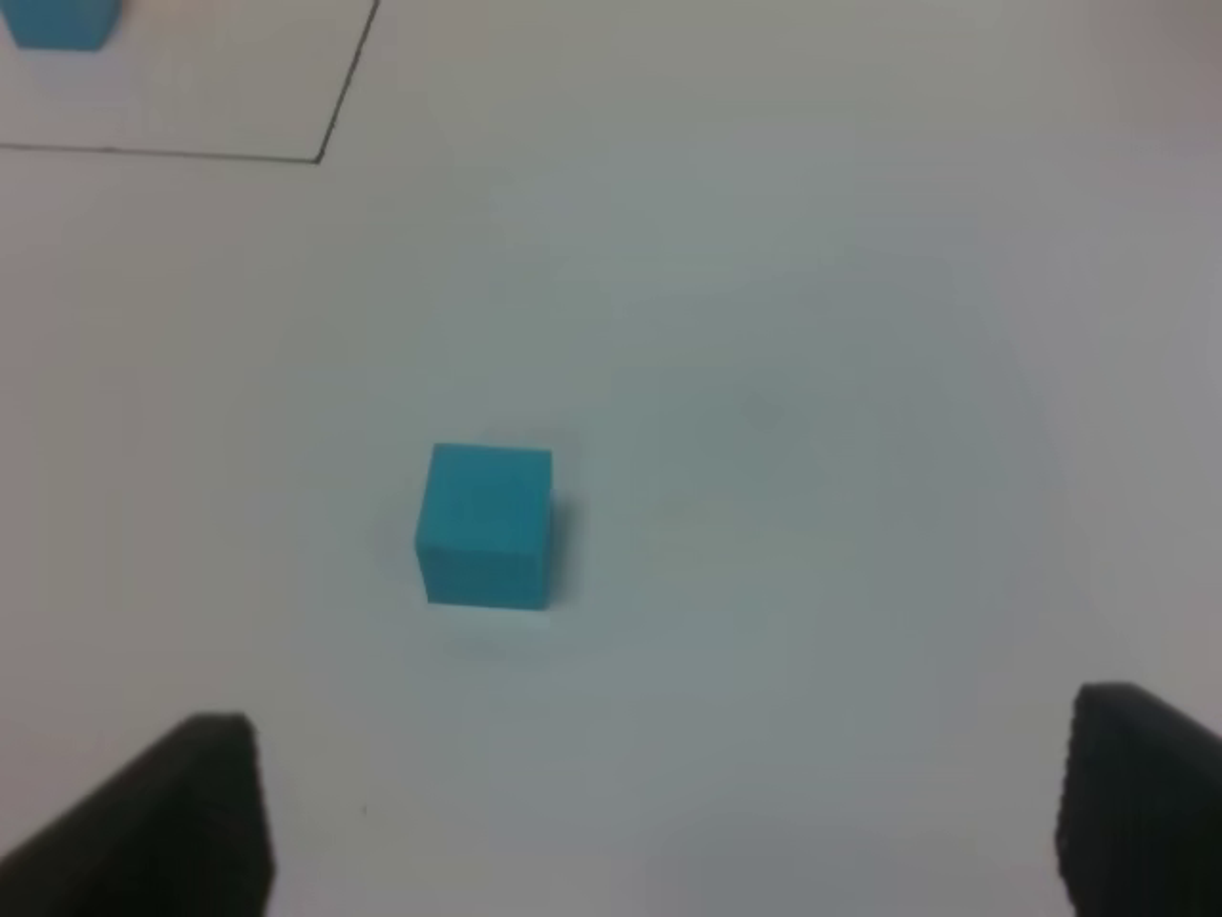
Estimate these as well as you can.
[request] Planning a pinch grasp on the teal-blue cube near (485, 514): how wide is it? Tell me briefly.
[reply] I'd estimate 4.3 centimeters.
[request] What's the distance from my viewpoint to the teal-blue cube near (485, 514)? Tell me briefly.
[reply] The teal-blue cube near (485, 514) sits about 37.6 centimeters away.
